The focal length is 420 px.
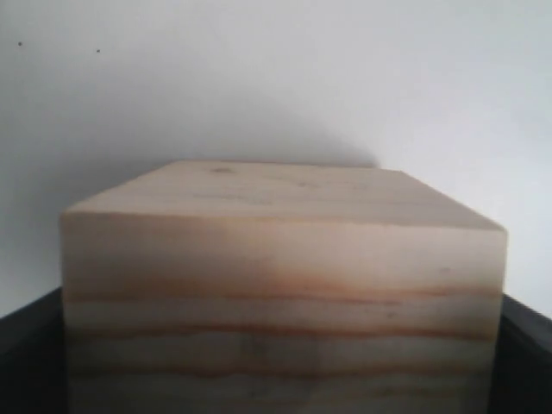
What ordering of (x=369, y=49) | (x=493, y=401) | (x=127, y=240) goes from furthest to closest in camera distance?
(x=369, y=49) > (x=127, y=240) > (x=493, y=401)

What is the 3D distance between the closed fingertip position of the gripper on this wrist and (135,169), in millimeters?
82

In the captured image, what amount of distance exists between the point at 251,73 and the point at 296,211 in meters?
0.091

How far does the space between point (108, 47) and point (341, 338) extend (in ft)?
0.435

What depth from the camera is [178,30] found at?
15.4 cm

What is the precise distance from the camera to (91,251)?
7.4 cm

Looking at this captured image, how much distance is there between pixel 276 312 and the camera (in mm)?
74

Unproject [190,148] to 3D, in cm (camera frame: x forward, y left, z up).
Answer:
(16.2, 3.3, 1.6)

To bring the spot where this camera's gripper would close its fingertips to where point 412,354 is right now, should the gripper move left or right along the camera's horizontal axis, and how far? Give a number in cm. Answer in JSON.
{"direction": "right", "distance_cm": 2.0}

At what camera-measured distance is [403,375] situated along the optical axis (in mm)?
60

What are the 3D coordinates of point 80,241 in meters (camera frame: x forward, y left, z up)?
(0.074, 0.034, -0.009)

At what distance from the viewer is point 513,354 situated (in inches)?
2.91

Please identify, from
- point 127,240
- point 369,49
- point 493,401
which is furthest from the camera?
point 369,49

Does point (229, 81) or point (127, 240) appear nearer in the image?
point (127, 240)

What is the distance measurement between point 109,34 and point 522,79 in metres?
0.150

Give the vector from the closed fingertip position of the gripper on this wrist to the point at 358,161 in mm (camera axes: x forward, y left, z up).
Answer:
(43, -30, 45)

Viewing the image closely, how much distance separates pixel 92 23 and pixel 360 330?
140 mm

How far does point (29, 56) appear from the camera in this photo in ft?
0.512

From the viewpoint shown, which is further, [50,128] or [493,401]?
[50,128]

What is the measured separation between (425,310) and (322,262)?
0.066 feet

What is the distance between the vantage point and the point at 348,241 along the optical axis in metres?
0.073

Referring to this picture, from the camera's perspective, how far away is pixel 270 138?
0.530ft

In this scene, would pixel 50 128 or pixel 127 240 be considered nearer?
pixel 127 240

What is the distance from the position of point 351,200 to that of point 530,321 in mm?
40

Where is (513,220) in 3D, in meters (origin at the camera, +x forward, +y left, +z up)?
(0.167, -0.093, -0.012)

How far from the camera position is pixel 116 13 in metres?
0.153

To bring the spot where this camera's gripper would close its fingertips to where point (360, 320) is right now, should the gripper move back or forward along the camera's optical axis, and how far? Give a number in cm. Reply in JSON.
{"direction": "back", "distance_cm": 4.5}
